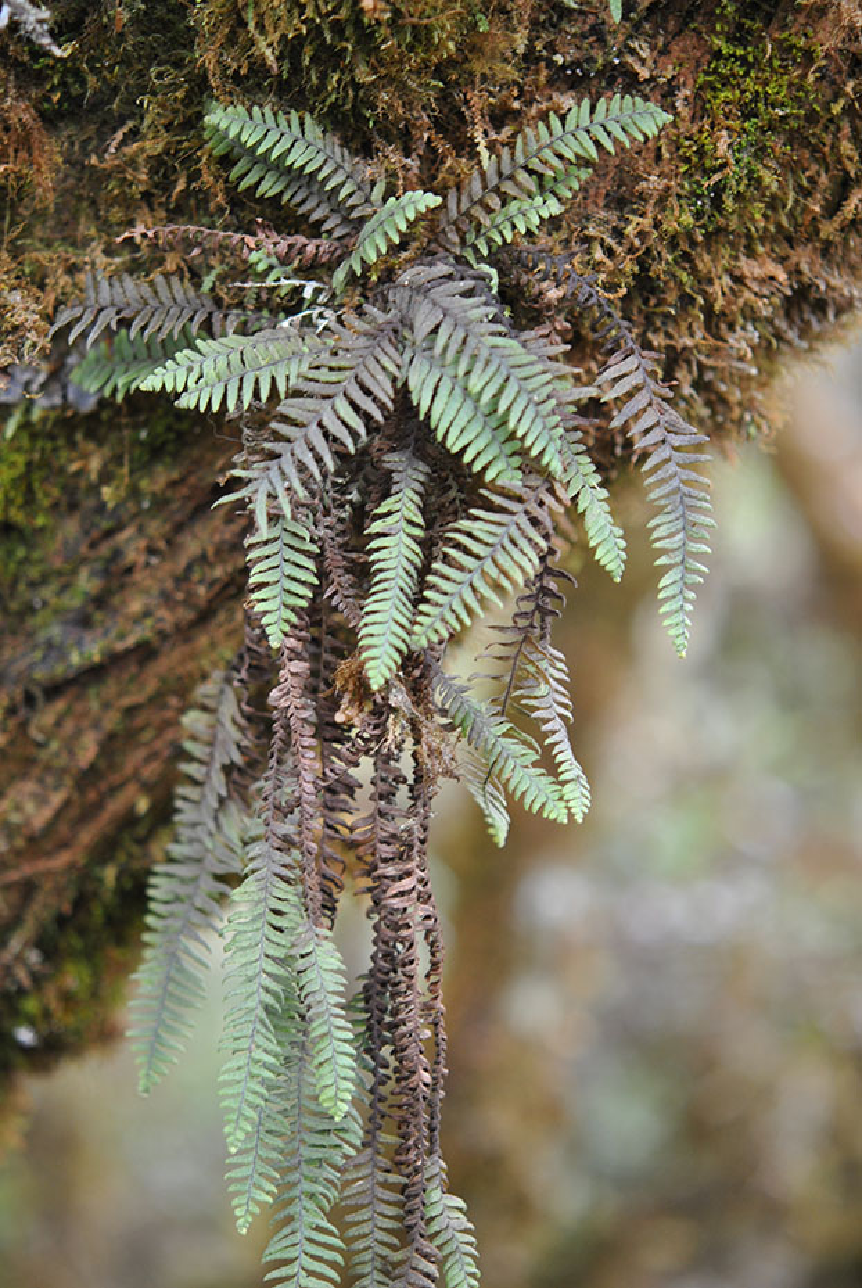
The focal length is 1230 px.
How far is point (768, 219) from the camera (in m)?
0.23
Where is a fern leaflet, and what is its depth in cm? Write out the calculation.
Pixel: (187, 882)
Edges: (146, 1090), (229, 678)
Span in pixels = sqrt((229 - 146)**2 + (1090 - 678)**2) = 420 px
Real span ~ 8.5 cm
Distance from the camera = focal length * real span / span in pixels = 1230 * 8.5 / 420 = 24.9 cm
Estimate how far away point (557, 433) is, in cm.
19.1
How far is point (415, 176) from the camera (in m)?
0.21
